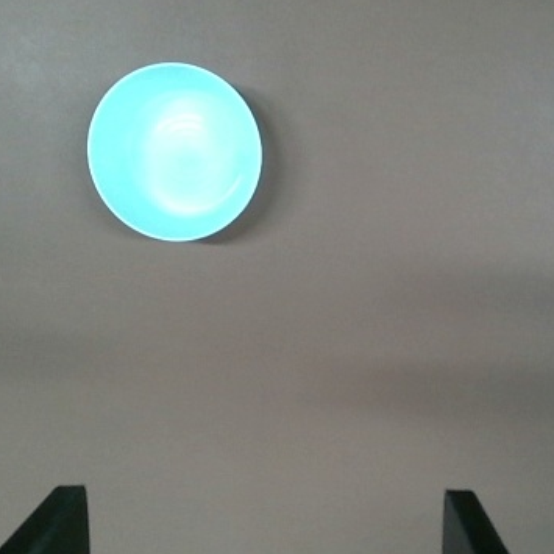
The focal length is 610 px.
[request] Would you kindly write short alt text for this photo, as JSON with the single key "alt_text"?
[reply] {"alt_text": "A light blue bowl on a plain greyish-brown surface, with two dark gripper fingers at the bottom edge."}
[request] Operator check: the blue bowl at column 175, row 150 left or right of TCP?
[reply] left
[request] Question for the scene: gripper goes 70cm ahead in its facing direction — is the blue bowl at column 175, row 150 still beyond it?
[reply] no
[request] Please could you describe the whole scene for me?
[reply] The photo looks down on a plain greyish-brown surface with a single light blue bowl towards the upper left. Two dark gripper fingers show at the bottom corners, and the rest of the surface is empty apart from soft shadows.
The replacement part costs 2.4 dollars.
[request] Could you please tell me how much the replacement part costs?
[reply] 2.4 dollars
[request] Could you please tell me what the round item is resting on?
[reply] The light blue bowl is resting on a plain greyish-brown surface.
